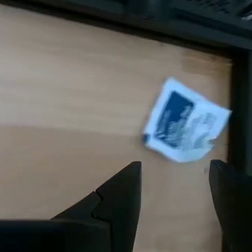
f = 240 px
Side to side, the width of the white-and-blue packet at pixel <184, 130> is about 5 cm.
